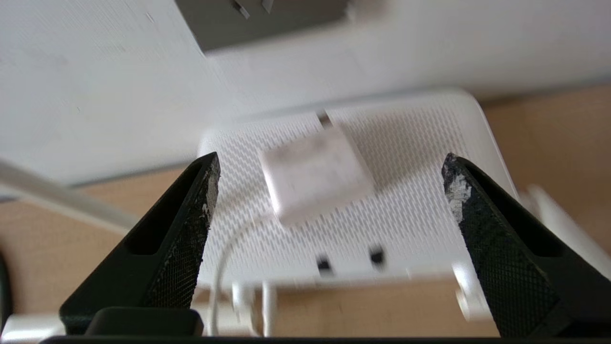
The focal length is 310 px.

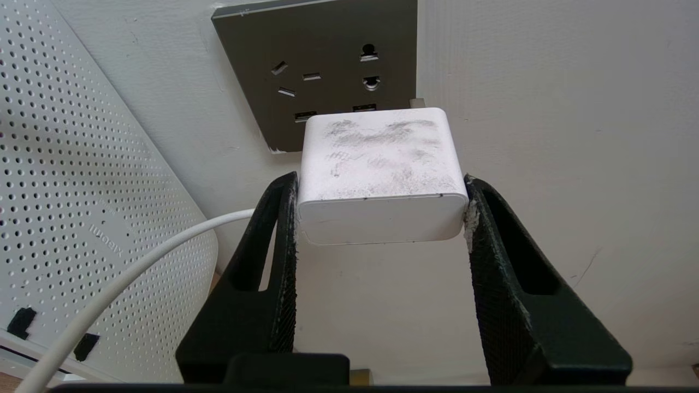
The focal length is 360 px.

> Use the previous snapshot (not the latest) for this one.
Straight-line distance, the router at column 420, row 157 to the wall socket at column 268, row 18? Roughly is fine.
127 millimeters.
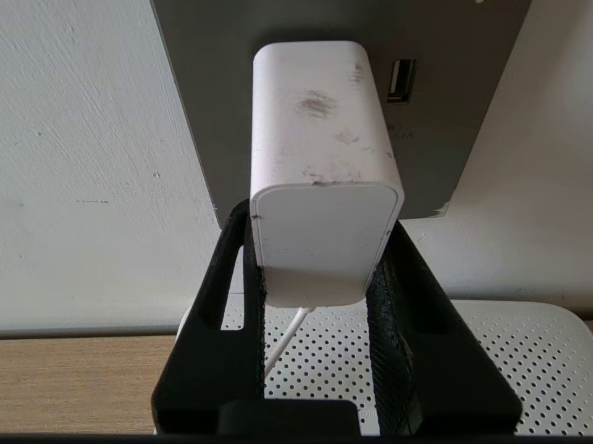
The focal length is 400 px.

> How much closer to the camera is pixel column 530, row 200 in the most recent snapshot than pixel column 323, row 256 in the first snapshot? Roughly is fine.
34 millimeters.
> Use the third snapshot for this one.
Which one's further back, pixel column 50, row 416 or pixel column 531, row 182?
Pixel column 50, row 416.
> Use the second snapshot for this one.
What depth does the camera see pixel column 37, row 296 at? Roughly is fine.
131 millimeters.
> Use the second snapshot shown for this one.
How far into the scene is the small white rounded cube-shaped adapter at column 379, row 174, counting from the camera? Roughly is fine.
121 millimeters.
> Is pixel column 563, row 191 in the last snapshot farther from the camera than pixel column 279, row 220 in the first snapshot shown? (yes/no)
No.
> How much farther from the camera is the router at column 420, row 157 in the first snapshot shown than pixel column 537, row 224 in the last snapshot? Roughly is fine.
46 millimeters.
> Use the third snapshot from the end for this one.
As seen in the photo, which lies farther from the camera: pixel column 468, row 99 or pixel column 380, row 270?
Pixel column 468, row 99.
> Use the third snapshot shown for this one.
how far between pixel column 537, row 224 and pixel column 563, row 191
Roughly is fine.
19 millimeters.
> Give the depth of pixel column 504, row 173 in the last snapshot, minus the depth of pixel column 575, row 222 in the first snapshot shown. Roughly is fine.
-65 millimeters.
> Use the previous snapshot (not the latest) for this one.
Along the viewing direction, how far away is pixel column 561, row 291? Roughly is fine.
84 millimeters.
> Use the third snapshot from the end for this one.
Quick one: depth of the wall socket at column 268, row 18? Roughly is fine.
142 millimeters.
